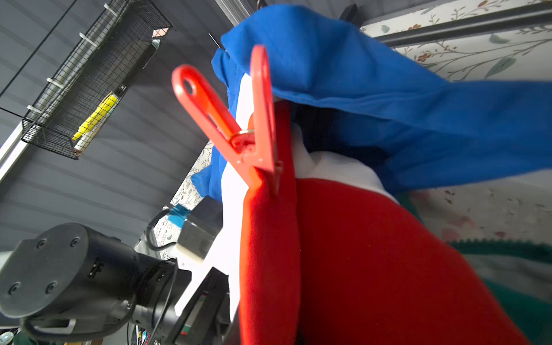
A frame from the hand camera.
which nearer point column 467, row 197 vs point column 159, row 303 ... Point column 159, row 303
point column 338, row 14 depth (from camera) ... 48.7 centimetres
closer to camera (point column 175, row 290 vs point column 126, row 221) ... Point column 175, row 290
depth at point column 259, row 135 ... 6.3 centimetres
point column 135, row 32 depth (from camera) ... 51.7 centimetres
